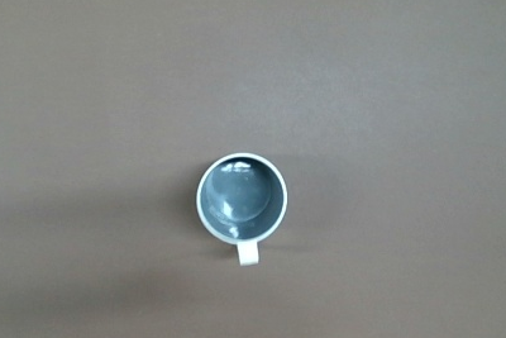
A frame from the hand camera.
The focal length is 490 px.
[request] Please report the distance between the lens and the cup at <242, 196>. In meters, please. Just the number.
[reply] 0.534
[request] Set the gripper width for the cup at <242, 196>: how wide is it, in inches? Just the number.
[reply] 3.6
